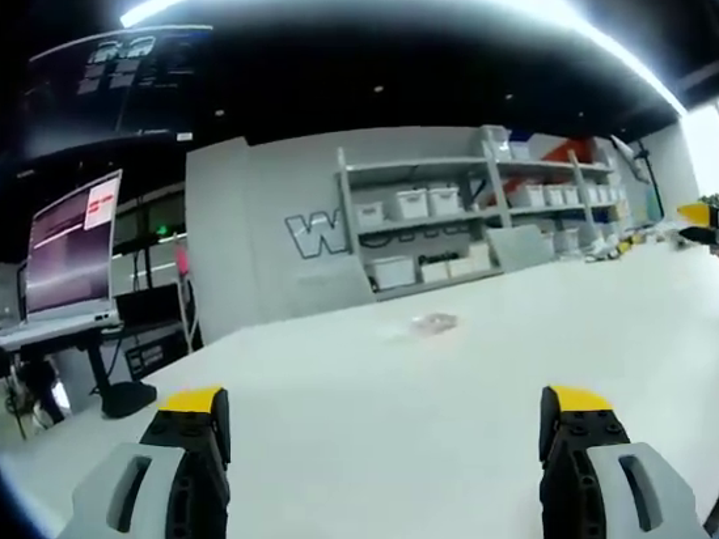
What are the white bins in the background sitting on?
Grey shelves

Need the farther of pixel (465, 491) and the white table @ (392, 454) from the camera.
white table @ (392, 454)

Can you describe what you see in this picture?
Two gripper fingers with yellow tips are open over a large white table, with an open laptop on a stand to the left and grey shelves of white bins against the wall behind.

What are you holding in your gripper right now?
Nothing, the gripper is empty

